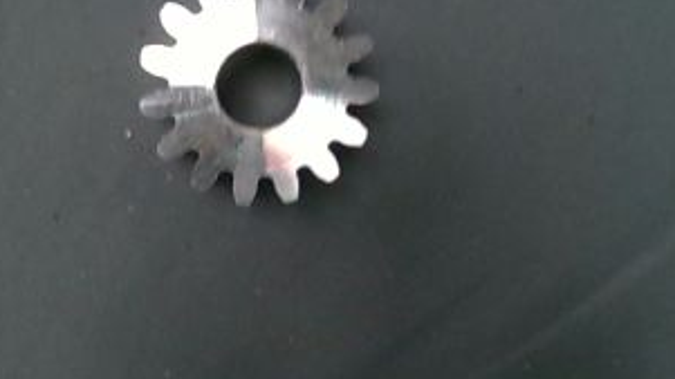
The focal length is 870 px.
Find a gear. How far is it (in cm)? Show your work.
Pixel: (254, 16)
Opposite edges: (167, 84), (375, 84)
Apparent size = 375 - 167 = 208 px
True size ≈ 3.6 cm
Distance from the camera = focal length · true size / apparent size = 870 · 3.6 / 208 = 15.1 cm
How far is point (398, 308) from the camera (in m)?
0.181
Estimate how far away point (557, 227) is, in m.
0.181
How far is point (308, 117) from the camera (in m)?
0.151
